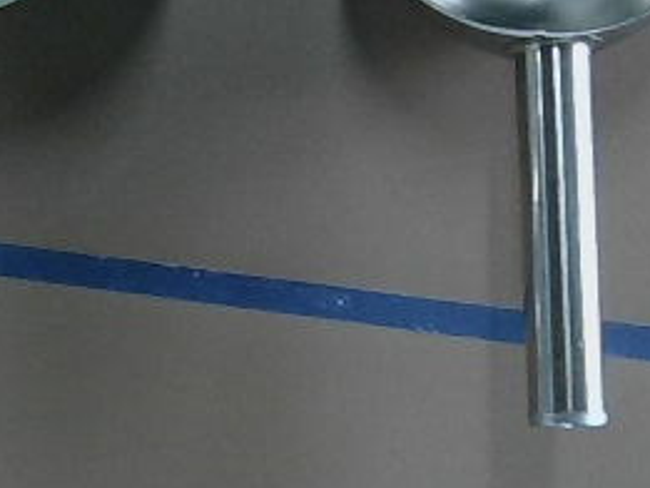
1. For point (549, 262) and point (80, 369), whose distance to the camera is larger?
[A] point (80, 369)
[B] point (549, 262)
A
2. how far between point (509, 270) and point (382, 158)
[A] 4.9 cm
[B] 2.7 cm
A
3. Estimate the distance between the camera and point (135, 277).
[A] 33.7 cm
[B] 16.7 cm
A
4. What is the distance between the camera and point (461, 3)?
[A] 10.1 cm
[B] 50.2 cm
[C] 17.3 cm
[D] 29.4 cm
D
5. How distant is point (135, 277) from point (549, 262)?
[A] 12.4 cm
[B] 24.1 cm
A
